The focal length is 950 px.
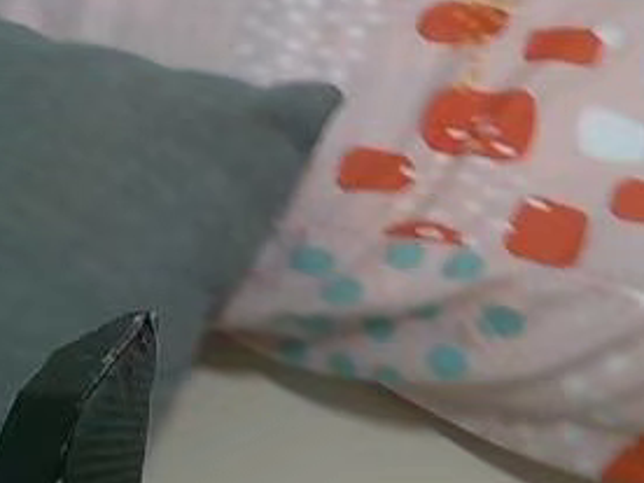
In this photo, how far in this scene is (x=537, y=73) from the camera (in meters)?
0.375

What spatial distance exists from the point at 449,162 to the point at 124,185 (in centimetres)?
11.9

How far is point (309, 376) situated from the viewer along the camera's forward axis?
431 millimetres

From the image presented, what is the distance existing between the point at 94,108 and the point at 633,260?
0.200 meters

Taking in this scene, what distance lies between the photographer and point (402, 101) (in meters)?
0.365

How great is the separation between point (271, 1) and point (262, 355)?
0.158m

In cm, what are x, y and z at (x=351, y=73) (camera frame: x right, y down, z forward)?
(1.1, -6.5, 37.0)

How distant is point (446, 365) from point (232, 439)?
0.350 feet

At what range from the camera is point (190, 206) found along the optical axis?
32.1cm

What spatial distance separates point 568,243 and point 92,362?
0.273 metres

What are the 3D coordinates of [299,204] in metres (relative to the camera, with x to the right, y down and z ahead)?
(-0.008, -0.014, 0.352)

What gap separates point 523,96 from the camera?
368 mm

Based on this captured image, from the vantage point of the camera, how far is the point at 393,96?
0.367 meters

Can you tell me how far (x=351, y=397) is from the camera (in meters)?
0.427

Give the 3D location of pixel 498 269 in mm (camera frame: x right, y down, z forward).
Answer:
(63, 10, 344)

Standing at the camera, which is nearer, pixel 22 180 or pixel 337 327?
pixel 22 180

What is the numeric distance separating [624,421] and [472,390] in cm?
5.7

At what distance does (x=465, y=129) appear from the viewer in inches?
14.20

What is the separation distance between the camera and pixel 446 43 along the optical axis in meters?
0.382
